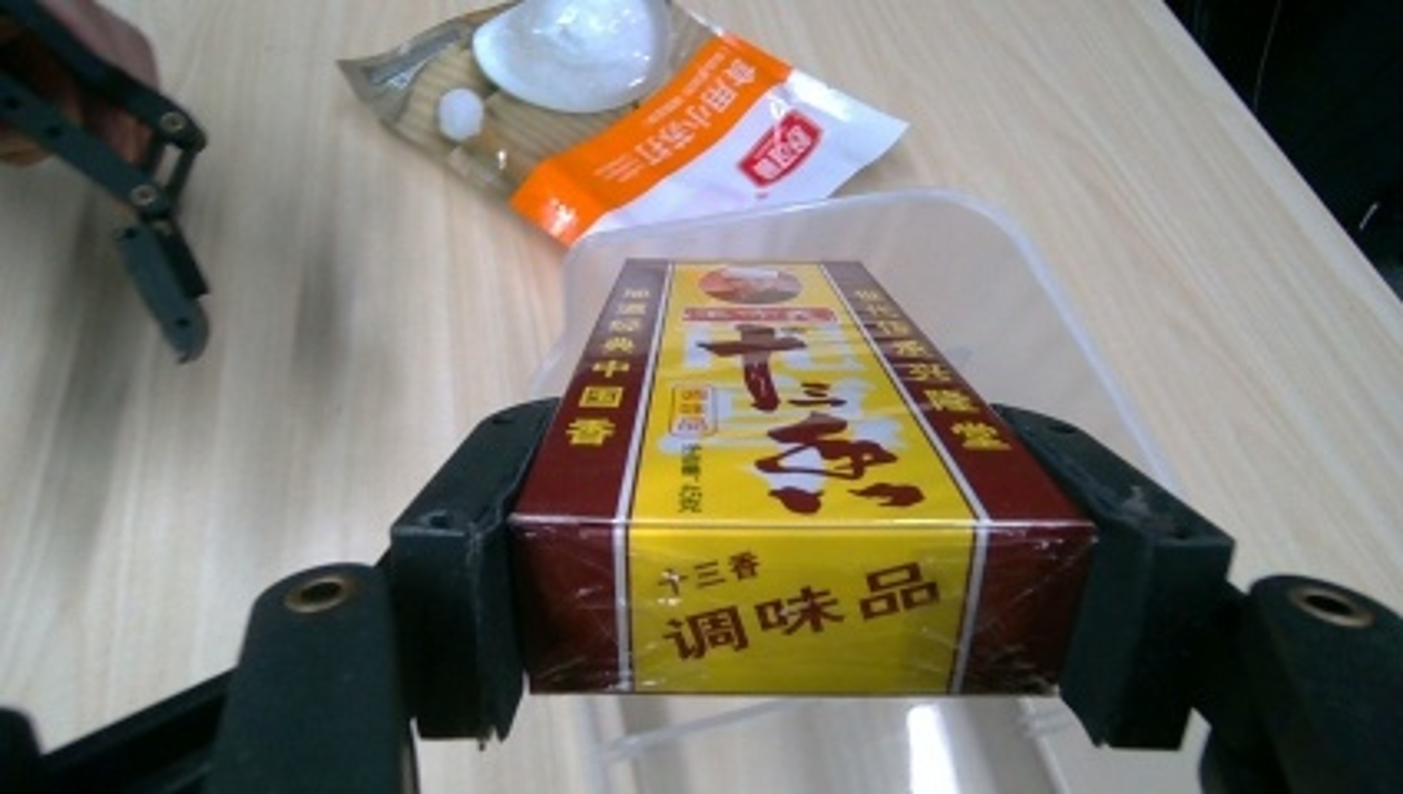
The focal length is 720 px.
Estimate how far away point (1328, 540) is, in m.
0.266
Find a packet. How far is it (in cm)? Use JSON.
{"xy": [739, 137], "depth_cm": 31.5}
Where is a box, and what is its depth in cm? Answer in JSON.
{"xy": [795, 527], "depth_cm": 6.8}
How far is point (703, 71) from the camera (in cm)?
32.3
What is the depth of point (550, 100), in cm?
30.8
